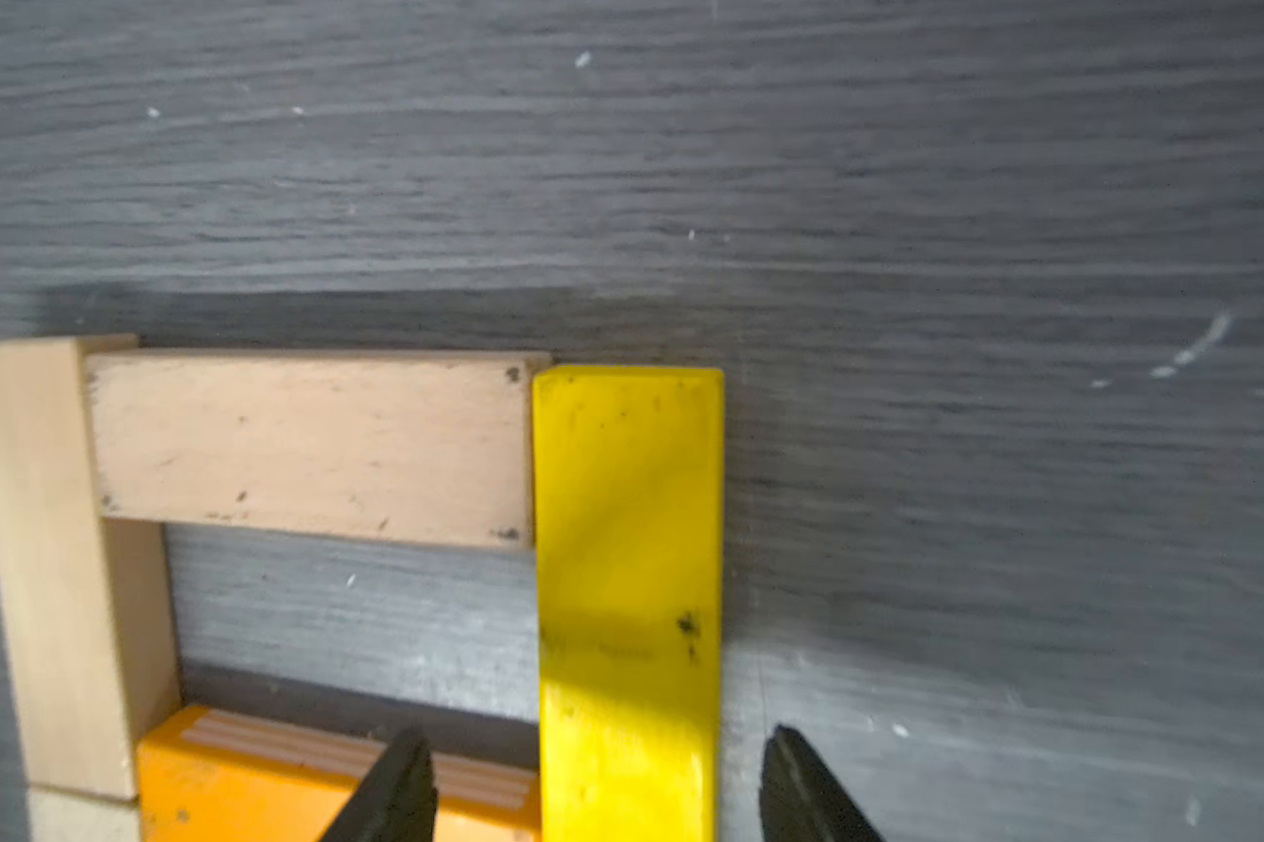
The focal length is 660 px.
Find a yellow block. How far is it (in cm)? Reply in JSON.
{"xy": [627, 428], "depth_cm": 9.8}
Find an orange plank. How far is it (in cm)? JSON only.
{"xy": [246, 784], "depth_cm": 12.8}
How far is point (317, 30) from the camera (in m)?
0.122
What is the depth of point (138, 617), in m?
0.135
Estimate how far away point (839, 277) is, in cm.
10.5
